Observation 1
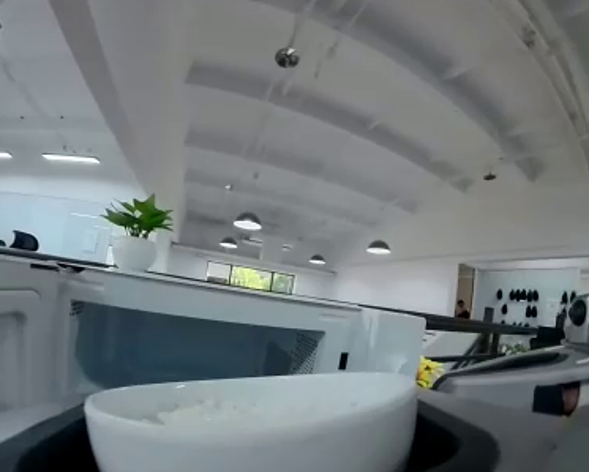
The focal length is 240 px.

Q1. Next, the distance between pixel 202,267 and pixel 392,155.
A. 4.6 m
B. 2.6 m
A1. A.

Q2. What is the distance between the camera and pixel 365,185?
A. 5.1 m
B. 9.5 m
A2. A.

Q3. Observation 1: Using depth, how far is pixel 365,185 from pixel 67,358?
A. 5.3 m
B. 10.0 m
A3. A.

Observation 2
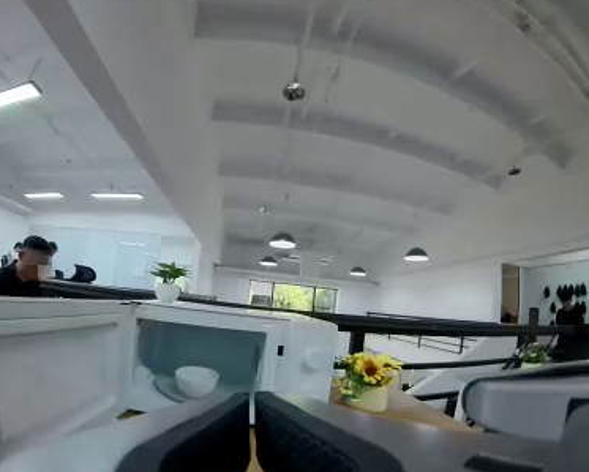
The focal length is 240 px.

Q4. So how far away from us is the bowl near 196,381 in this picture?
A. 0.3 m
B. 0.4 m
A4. B.

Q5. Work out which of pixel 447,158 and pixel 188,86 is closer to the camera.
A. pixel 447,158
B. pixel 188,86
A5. B.

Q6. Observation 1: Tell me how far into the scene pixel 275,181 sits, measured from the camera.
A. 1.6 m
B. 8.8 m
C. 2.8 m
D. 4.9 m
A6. D.

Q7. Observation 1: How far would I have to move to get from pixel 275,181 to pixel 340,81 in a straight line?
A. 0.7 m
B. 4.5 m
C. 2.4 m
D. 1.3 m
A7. C.

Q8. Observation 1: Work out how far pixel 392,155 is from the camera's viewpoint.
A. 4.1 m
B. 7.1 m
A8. A.

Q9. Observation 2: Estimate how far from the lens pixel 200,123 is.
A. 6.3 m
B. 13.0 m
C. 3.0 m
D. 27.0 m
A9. C.

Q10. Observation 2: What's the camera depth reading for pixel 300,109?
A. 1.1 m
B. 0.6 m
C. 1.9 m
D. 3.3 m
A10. D.

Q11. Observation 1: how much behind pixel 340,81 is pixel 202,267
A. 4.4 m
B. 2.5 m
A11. B.

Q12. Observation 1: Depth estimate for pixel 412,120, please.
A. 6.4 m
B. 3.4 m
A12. B.

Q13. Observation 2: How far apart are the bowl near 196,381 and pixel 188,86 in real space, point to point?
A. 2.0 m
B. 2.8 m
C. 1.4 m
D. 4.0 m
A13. B.

